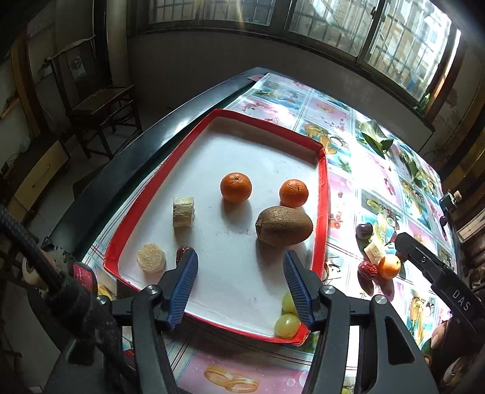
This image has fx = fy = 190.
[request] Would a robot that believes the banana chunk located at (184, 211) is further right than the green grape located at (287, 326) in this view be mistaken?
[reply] yes
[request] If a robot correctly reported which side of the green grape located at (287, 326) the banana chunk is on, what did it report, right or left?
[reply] left
